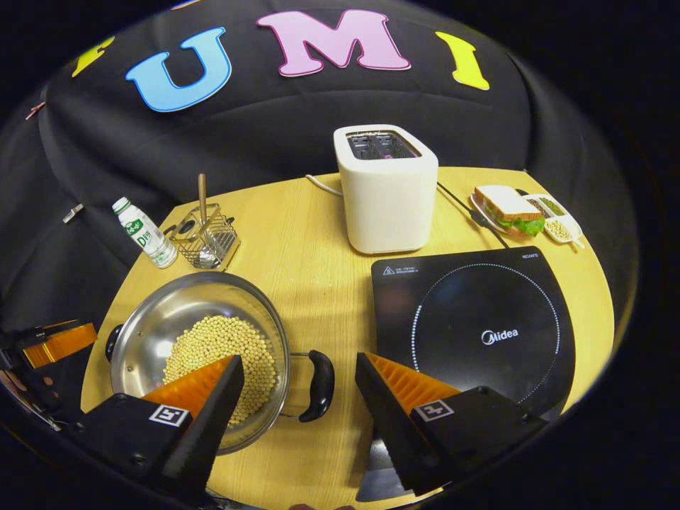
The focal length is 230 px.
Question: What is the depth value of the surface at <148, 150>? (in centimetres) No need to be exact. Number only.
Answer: 47

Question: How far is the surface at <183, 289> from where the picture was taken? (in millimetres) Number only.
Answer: 289

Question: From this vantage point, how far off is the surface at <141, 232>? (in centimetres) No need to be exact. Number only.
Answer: 35

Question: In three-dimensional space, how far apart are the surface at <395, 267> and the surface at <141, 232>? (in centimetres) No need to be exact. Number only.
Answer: 49

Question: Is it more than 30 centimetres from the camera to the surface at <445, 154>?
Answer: yes

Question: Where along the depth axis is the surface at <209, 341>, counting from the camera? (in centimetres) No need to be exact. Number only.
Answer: 29

